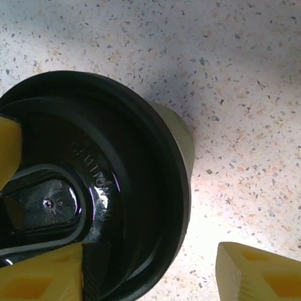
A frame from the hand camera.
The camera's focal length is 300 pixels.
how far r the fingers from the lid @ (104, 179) 0.029 meters
